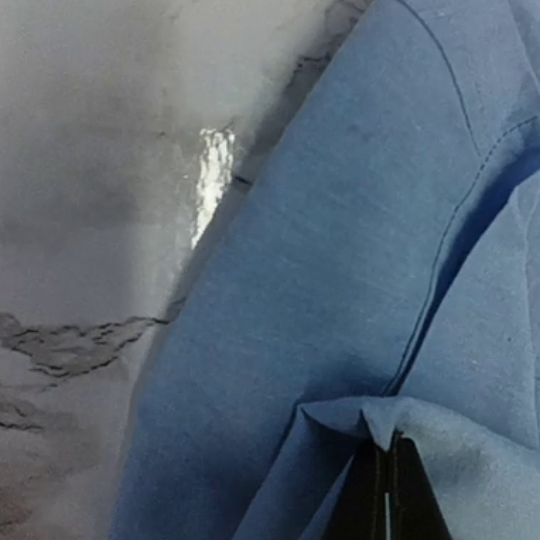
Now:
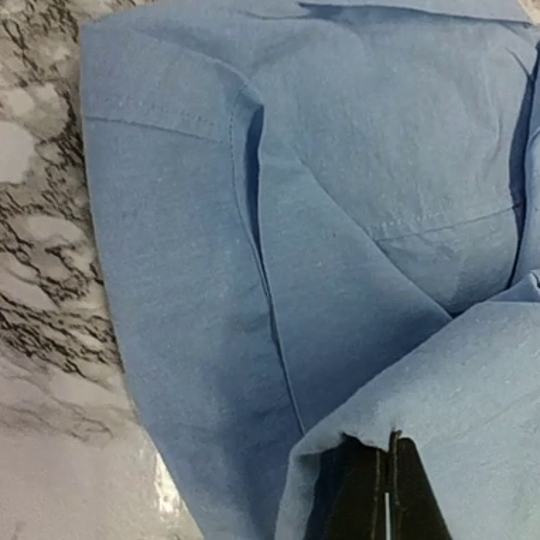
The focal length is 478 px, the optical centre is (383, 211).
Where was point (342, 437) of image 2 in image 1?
on the gripper
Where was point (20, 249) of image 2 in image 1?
out of view
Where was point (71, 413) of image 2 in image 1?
out of view
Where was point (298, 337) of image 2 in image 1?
out of view
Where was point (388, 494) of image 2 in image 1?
on the gripper
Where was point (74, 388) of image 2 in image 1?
out of view
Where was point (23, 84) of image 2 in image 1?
out of view
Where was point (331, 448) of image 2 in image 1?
on the gripper
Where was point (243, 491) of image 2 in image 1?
out of view
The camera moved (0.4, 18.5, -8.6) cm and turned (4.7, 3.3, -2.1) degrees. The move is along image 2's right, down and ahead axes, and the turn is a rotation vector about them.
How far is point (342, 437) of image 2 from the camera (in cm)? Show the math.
Match in image 1: it moves with the camera, so can't triangulate
Estimated depth: about 9.2 cm
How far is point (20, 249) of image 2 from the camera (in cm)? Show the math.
Match in image 1: out of view, so can't triangulate
Estimated depth: about 12.6 cm
